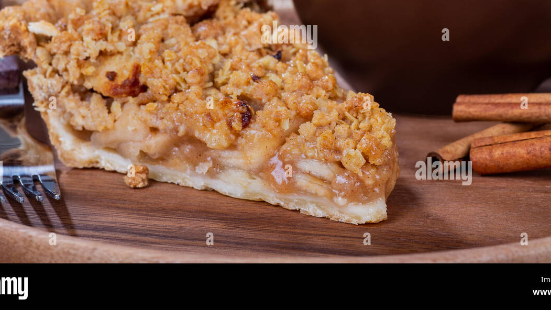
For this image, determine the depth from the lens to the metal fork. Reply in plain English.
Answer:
It's about 14.9 in away.
